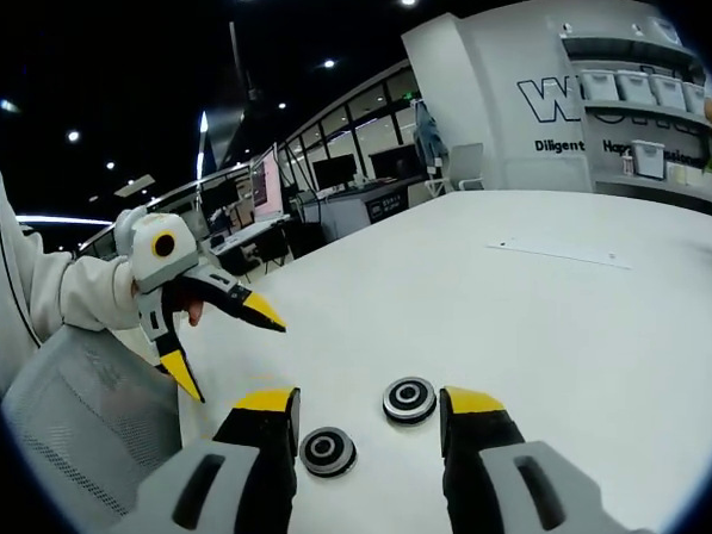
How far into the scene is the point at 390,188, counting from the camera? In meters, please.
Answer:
Around 2.27 meters.
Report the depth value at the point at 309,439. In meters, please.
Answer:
Around 0.16 meters.
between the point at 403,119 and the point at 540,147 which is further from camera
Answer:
The point at 403,119.
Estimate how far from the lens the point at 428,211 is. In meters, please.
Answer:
Around 0.83 meters.
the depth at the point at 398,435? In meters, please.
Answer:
Around 0.16 meters.
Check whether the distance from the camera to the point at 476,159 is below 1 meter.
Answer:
No.
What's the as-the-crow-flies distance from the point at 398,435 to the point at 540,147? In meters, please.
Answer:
Around 2.60 meters.
